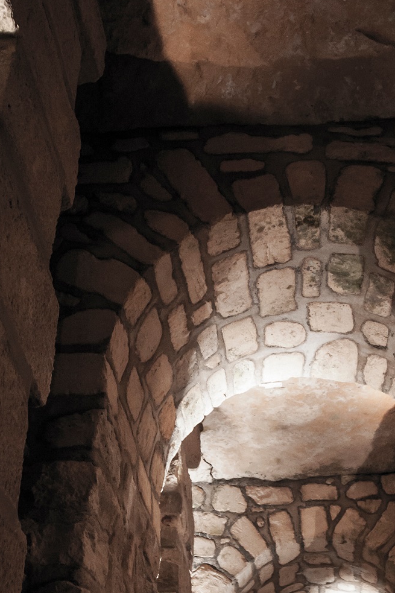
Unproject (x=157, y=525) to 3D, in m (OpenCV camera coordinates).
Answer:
(-0.18, 1.00, 3.69)

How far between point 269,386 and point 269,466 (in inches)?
40.6

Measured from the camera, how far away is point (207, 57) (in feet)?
11.3

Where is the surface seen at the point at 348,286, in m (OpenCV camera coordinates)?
(0.66, -0.04, 3.79)

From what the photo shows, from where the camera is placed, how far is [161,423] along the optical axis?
3754 millimetres

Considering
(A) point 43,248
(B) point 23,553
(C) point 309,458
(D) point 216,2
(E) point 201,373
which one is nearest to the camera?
(B) point 23,553

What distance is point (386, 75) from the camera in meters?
3.48

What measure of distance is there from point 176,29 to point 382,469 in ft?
12.3

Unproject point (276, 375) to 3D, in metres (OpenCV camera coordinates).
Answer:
(0.40, 0.40, 4.30)

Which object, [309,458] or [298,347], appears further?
[309,458]

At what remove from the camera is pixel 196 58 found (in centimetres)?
345

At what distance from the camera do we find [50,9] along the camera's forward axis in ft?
8.36

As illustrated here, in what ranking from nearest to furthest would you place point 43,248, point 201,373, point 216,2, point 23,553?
point 23,553, point 43,248, point 216,2, point 201,373

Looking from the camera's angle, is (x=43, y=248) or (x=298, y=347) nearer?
(x=43, y=248)

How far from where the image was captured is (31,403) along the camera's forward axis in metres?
2.16

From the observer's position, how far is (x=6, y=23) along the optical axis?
7.34ft

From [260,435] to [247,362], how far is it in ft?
5.58

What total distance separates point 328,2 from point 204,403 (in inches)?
75.1

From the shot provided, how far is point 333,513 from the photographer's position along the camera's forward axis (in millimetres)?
6023

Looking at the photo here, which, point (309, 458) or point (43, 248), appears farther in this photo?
point (309, 458)

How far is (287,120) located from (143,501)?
5.48 ft

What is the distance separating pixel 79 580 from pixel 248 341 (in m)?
1.76

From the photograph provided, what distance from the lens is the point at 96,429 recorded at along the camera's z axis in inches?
111
